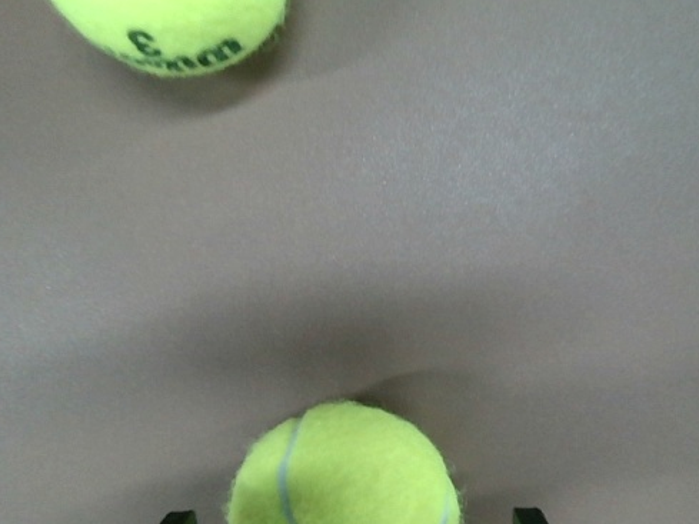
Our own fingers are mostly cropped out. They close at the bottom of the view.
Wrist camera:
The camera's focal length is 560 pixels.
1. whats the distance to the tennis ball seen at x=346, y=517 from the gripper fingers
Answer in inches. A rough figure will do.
1 inch
